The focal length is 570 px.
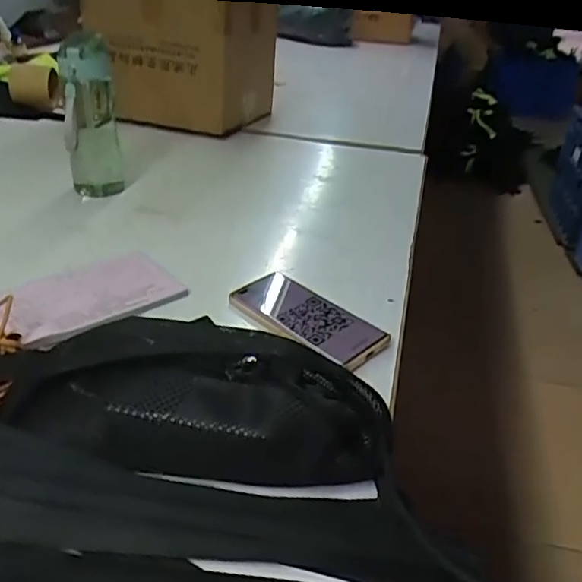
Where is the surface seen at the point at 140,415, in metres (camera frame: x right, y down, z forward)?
(-0.104, 0.087, 0.396)

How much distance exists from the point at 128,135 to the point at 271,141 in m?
0.280

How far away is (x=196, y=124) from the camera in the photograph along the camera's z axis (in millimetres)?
1099

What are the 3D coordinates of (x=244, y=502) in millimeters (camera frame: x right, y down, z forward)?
(-32, 146, 394)

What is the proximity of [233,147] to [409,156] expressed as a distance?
1.104 feet

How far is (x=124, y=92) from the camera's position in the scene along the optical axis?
3.556ft

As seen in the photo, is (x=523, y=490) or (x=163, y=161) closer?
(x=163, y=161)

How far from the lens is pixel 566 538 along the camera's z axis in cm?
182.4

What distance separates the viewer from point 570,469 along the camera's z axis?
1838 mm

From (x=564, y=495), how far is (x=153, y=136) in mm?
1655

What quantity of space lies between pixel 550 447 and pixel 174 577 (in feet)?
5.823

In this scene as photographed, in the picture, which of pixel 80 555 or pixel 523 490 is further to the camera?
pixel 523 490

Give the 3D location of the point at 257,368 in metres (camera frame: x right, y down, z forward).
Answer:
(-0.024, 0.054, 0.398)

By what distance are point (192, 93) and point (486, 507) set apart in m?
1.523

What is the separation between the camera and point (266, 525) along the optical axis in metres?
0.383

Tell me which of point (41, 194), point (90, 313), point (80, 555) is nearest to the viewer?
point (80, 555)

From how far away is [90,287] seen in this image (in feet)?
1.968

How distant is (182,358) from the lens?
415mm

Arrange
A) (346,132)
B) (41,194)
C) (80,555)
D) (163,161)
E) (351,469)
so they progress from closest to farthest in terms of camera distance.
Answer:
(80,555) < (351,469) < (41,194) < (163,161) < (346,132)

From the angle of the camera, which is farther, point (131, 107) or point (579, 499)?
point (579, 499)

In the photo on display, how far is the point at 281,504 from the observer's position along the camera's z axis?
0.398m

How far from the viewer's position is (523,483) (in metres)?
1.838

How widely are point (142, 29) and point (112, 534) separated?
960mm
